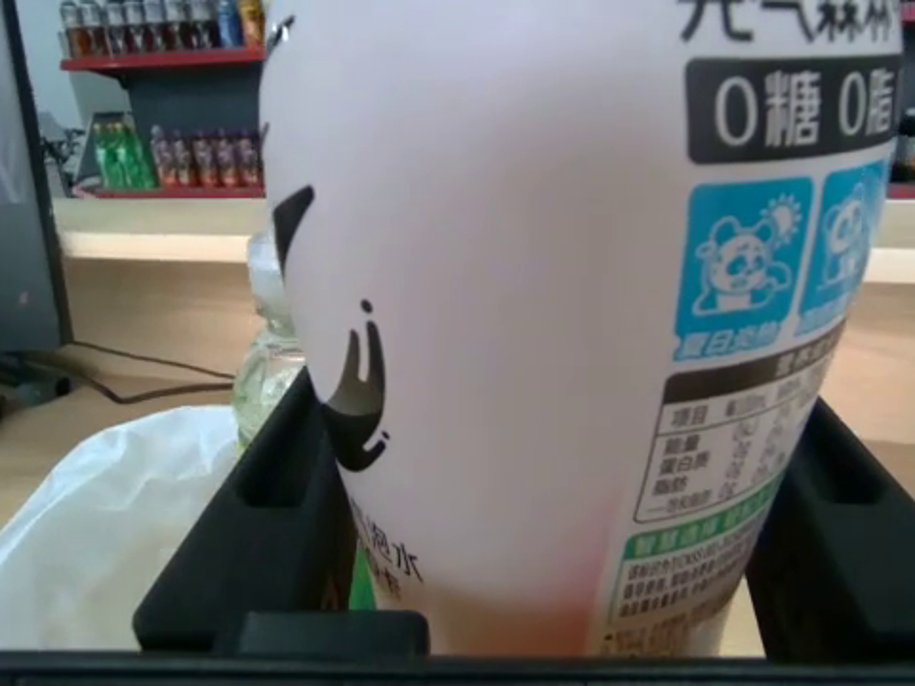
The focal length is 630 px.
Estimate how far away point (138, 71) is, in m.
1.769
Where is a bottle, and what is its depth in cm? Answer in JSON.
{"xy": [553, 324], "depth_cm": 5.7}
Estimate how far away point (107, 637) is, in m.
0.262
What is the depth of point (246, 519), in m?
0.078
